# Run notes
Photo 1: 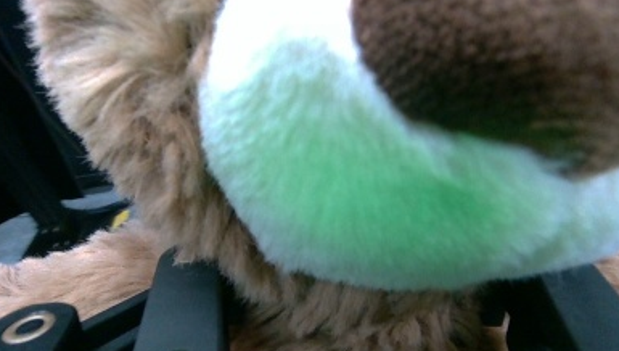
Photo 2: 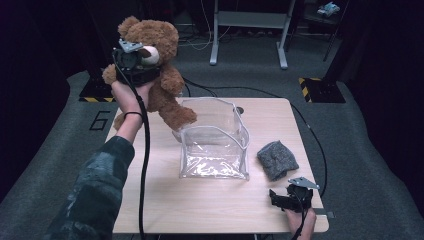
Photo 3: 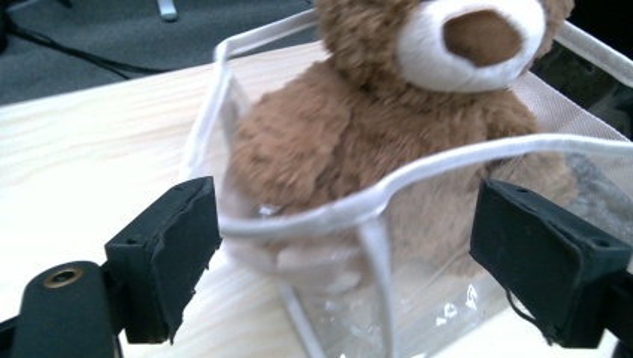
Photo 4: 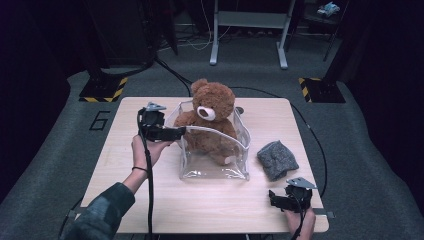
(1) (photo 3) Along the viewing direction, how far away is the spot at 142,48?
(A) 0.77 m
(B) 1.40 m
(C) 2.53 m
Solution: (B)
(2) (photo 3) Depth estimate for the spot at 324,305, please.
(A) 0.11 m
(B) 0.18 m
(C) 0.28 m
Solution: (C)
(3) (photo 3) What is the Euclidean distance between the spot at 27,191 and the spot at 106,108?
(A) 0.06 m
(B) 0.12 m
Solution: (B)
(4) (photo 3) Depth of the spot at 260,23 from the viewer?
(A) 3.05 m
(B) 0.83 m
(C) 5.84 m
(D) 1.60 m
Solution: (D)
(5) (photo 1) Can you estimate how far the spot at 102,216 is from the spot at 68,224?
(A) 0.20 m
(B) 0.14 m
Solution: (B)
